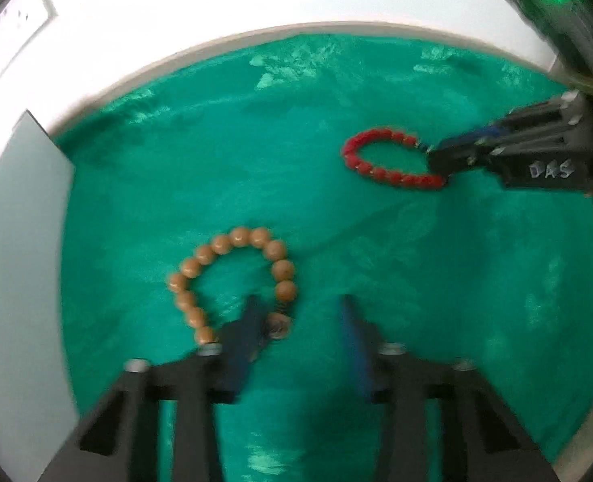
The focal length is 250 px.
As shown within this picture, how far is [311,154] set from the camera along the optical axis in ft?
0.54

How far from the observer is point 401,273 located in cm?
13.0

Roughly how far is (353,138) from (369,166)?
0.03 metres

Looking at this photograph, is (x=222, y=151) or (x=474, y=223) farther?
(x=222, y=151)

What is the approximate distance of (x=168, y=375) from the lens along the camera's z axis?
67mm

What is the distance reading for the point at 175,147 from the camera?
0.582ft

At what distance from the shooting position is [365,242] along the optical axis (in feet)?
0.45

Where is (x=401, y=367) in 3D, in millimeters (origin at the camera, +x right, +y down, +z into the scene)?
(33, 40, 67)

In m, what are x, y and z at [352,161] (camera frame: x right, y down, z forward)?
(0.037, -0.053, 0.159)

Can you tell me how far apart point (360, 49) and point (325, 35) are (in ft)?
0.13

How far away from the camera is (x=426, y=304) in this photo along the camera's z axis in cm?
12.2

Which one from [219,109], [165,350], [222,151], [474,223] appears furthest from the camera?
[219,109]

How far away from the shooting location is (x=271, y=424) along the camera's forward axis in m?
0.10

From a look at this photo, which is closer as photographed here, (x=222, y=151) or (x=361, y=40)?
(x=222, y=151)

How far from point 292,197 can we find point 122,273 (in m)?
0.12

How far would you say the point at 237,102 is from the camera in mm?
193

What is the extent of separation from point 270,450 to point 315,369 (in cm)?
5.2

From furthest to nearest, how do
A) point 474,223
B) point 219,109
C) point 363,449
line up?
point 219,109 → point 474,223 → point 363,449

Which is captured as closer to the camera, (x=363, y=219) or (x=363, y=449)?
(x=363, y=449)

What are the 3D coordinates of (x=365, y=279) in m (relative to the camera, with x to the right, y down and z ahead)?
(0.037, 0.021, 0.130)

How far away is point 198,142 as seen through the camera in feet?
0.58

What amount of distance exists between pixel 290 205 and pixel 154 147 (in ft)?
0.45

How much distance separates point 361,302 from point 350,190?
0.228ft
